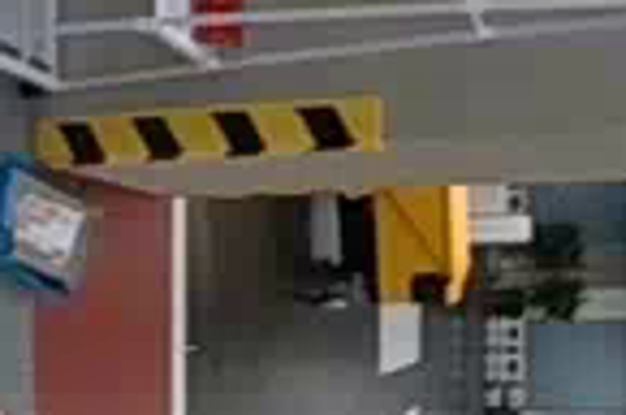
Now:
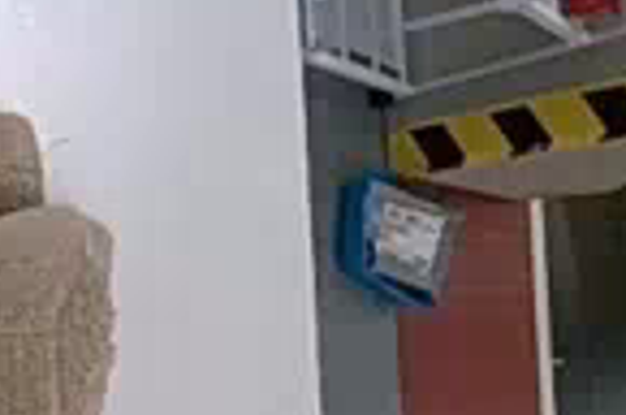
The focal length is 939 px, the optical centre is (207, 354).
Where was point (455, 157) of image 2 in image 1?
[97, 155]
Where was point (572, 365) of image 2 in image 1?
[206, 350]
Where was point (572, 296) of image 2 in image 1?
[208, 287]
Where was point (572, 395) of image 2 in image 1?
[202, 379]
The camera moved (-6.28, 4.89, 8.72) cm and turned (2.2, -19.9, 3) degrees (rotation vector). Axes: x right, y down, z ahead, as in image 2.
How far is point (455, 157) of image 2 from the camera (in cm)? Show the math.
Same point in image 1: (97, 155)
Lens distortion: small
Without the rotation = (97, 155) rotated by (-2.2, 19.9, -3) degrees = (417, 187)
Disparity in x = 417 - 455 = -38 px
Pixels from centre = 417 - 207 = 210 px
Depth = (focal length * move right - pixels from centre * move ahead) / disparity = (939 * (-6.28) - 210 * 8.72) / (-38) = (-5896.92 - 1831.2) / (-38) = -7728.12 / (-38) = 203.4 cm
